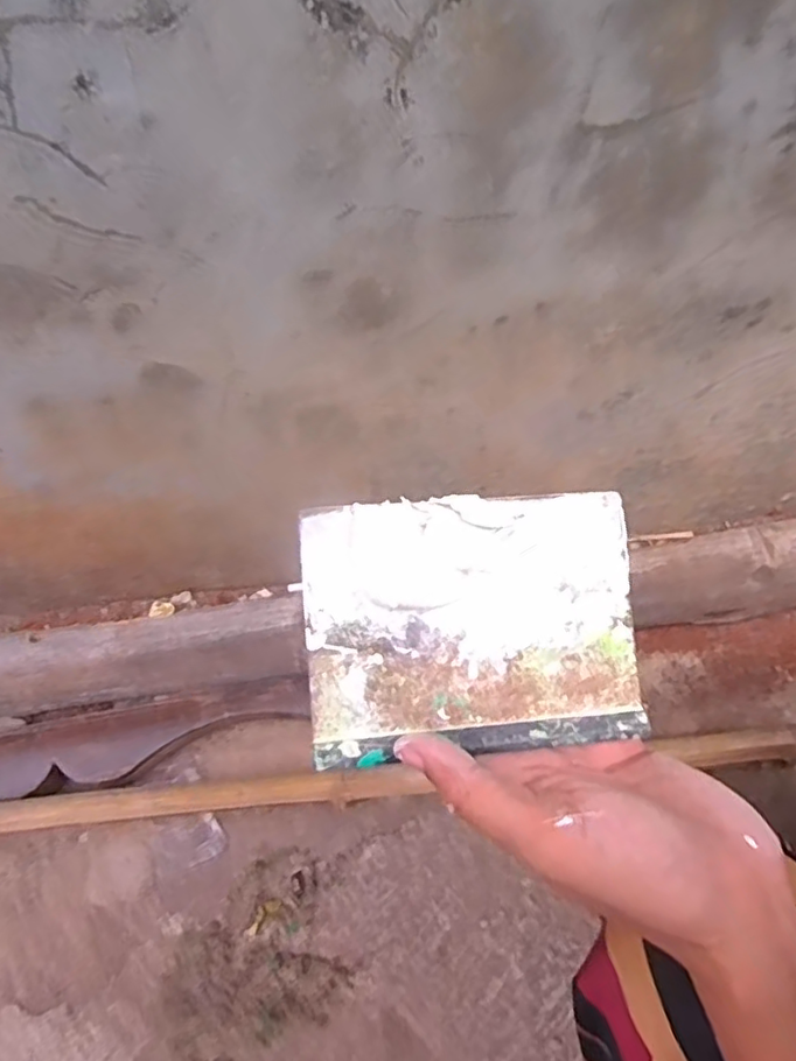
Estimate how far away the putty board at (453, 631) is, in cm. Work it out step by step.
Edge pixels: (305, 631), (633, 631)
Real size ≈ 11.6 cm
Size in the image = 633 - 305 = 328 px
Focal length ≈ 720 px
Distance from the camera = focal length × real size / size in the image = 720 × 11.6 / 328 = 25.5 cm
